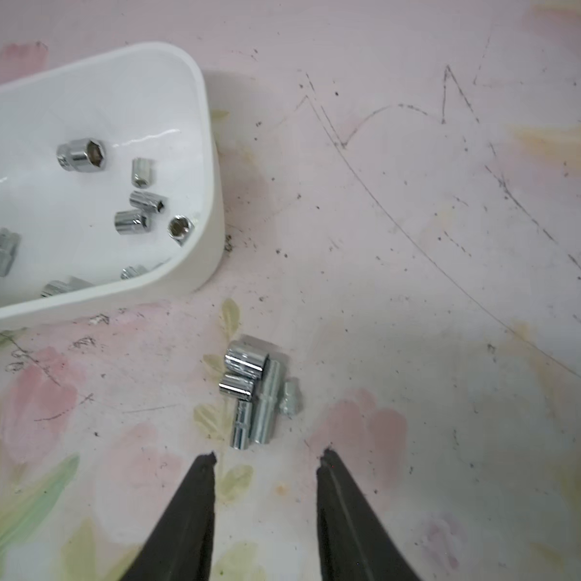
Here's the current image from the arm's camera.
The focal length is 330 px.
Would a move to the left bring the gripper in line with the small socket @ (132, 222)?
Yes.

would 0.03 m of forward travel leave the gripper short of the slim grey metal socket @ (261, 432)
Yes.

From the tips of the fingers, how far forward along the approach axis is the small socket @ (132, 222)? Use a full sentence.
The gripper's remaining advance to be level with the small socket @ (132, 222) is 18.4 cm.

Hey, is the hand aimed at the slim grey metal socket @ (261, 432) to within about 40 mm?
No.

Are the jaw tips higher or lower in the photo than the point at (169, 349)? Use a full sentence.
The jaw tips are lower in the photo.

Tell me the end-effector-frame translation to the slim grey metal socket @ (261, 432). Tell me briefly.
It's 0.1 cm left, 7.8 cm down and 7.9 cm forward.

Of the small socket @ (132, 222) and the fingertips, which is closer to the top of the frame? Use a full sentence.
The small socket @ (132, 222) is nearer the top of the frame than the fingertips.

